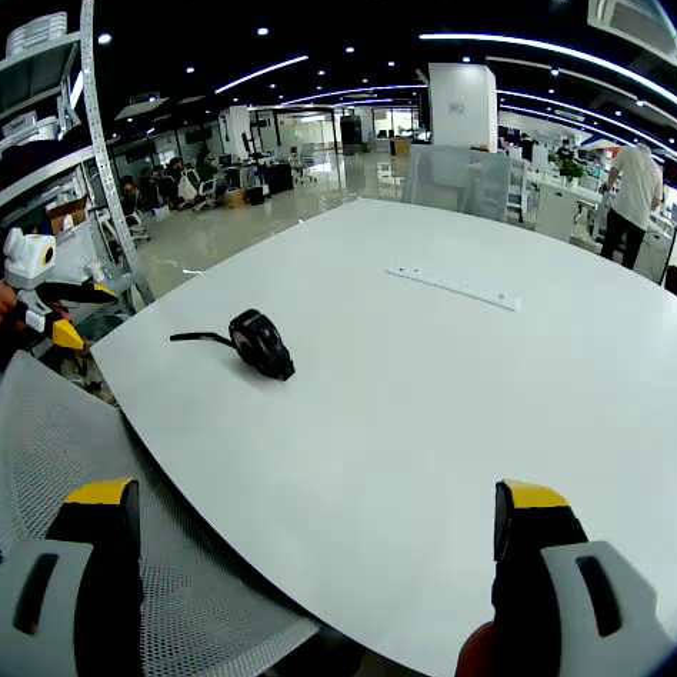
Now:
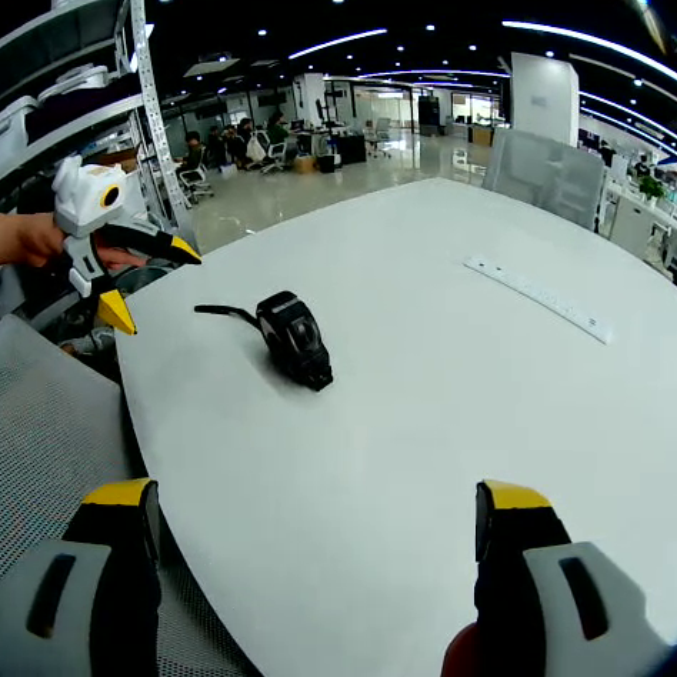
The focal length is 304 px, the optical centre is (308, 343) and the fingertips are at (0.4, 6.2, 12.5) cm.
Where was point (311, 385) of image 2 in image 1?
[279, 377]
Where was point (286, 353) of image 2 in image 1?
[257, 355]
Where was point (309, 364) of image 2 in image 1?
[275, 361]
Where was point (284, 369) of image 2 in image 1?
[257, 367]
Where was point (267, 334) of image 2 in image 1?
[240, 344]
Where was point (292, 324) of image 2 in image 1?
[260, 331]
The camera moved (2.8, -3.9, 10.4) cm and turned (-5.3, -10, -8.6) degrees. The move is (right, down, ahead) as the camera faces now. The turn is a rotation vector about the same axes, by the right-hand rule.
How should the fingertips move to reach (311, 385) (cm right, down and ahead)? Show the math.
Same point in image 1: (279, 377)
Lens distortion: small
Without the rotation = (279, 377) rotated by (5.3, 10, 8.6) degrees = (329, 348)
Disparity in y = 348 - 385 = -37 px
Pixels from centre = 348 - 343 = 5 px
Depth = (focal length * move down - pixels from centre * move ahead) / disparity = (304 * (-3.9) - 5 * 10.4) / (-37) = (-1185.6 - 52) / (-37) = -1237.6 / (-37) = 33.4 cm
Right of the camera = (x - centre x) * depth / focal length = (311 - 308) * 33.4 / 304 = 0.3 cm
Down from the camera = (y - centre y) * depth / focal length = (385 - 343) * 33.4 / 304 = 4.6 cm
Offset = (right, down, depth) - fingertips = (0.3, 4.6, 33.4) - (0.4, 6.2, 12.5) = (-0.1, -1.6, 20.9) cm
Between the fingers? no
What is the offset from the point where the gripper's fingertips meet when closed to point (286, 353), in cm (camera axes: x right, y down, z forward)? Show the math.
Same point in image 1: (257, 355)
Lens distortion: small
Without the rotation = (257, 355) rotated by (5.3, 10, 8.6) degrees = (311, 323)
Disparity in y = 323 - 353 = -30 px
Pixels from centre = 323 - 343 = -20 px
Depth = (focal length * move down - pixels from centre * move ahead) / disparity = (304 * (-3.9) - (-20) * 10.4) / (-30) = (-1185.6 - (-208)) / (-30) = -977.6 / (-30) = 32.6 cm
Right of the camera = (x - centre x) * depth / focal length = (286 - 308) * 32.6 / 304 = -2.4 cm
Down from the camera = (y - centre y) * depth / focal length = (353 - 343) * 32.6 / 304 = 1.1 cm
Offset = (right, down, depth) - fingertips = (-2.4, 1.1, 32.6) - (0.4, 6.2, 12.5) = (-2.8, -5.1, 20.1) cm
Between the fingers? no
